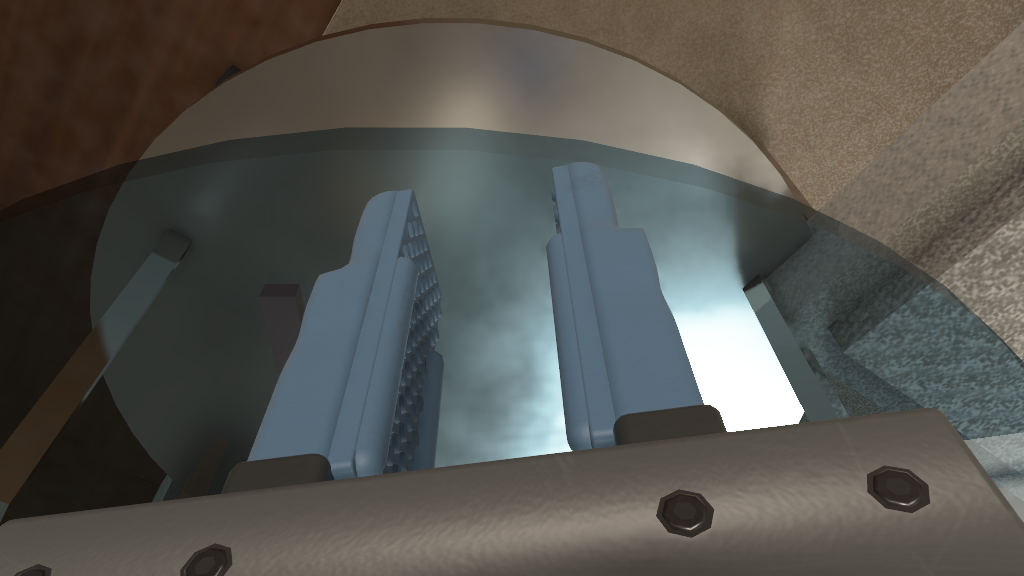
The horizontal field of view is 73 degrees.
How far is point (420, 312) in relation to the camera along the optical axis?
132 mm

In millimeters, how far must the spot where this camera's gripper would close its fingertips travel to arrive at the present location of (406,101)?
526

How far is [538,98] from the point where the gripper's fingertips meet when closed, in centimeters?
52.0

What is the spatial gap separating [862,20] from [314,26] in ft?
2.465

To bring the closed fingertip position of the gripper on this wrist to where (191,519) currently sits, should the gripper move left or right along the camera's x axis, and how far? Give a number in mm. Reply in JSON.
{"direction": "left", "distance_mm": 27}

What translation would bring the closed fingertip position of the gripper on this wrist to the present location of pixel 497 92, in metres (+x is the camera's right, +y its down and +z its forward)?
(-0.009, -0.168, 0.489)

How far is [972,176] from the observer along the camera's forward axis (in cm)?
61.8

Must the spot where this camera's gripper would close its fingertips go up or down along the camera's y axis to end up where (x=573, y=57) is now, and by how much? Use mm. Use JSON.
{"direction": "up", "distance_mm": 195}

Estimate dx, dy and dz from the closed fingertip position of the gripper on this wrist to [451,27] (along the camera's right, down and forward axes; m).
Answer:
(-0.049, -0.215, 0.455)

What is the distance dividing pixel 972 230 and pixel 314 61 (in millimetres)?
608

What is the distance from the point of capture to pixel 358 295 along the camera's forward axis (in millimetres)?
114

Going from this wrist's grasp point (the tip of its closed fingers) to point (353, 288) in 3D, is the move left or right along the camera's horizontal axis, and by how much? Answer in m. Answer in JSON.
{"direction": "left", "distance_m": 0.022}

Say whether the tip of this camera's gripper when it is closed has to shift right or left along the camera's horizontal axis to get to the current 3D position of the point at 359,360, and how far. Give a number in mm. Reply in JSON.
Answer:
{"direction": "left", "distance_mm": 18}

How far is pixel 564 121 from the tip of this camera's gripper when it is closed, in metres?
0.529

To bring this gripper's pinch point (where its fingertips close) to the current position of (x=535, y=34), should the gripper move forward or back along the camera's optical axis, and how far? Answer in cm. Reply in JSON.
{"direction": "forward", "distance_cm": 46.0}

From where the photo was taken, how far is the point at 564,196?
13.2 cm

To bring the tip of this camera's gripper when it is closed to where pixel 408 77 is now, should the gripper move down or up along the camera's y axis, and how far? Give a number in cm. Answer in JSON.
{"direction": "up", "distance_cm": 17.9}

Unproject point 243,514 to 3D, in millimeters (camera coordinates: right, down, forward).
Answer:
(-26, 22, 68)

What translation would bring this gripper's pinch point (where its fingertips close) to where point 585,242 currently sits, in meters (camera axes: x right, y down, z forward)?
(0.016, 0.004, -0.037)

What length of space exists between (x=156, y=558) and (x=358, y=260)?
2.61 inches
